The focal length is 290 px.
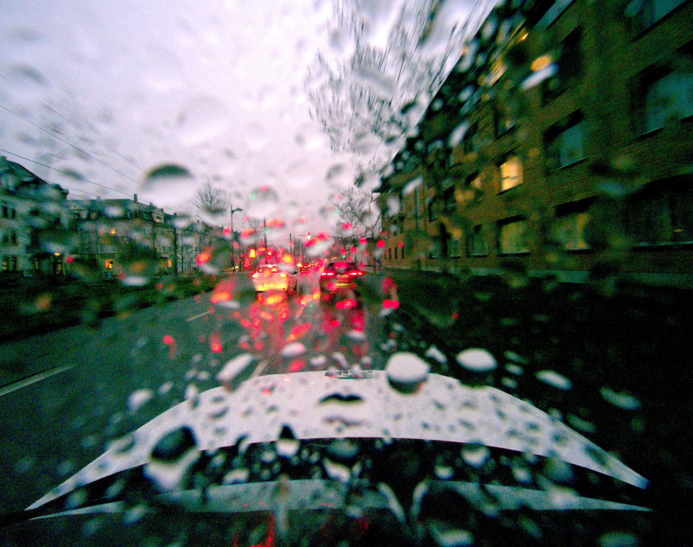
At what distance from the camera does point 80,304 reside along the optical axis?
10937mm

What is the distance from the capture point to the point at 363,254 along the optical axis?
37.9ft

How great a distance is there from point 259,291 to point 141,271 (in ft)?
217

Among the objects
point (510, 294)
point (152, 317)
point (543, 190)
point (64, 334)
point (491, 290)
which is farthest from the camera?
point (543, 190)

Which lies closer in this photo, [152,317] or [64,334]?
[64,334]

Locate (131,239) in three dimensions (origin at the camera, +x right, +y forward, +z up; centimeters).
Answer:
(-4635, 6240, 722)

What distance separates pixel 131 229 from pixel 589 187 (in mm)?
75620

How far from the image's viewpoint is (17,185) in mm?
37751

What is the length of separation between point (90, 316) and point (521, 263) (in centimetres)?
1791

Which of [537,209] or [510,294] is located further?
[537,209]

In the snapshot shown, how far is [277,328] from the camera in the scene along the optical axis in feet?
42.6

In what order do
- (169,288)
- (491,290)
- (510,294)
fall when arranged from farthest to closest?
(169,288) → (491,290) → (510,294)

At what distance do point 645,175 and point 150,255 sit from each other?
79.2m

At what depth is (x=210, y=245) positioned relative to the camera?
21051 mm

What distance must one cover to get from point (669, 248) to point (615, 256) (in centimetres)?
158

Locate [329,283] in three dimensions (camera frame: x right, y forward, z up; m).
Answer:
(-0.69, 11.43, -0.36)

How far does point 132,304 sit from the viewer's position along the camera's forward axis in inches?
407

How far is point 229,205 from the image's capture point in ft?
72.9

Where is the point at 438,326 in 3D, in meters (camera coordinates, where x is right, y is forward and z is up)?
(1.94, 6.29, -1.09)

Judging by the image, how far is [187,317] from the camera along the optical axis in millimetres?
8374

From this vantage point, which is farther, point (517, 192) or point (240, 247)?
point (240, 247)

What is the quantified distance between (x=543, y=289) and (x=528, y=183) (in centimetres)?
613

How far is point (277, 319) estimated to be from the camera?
13.0m
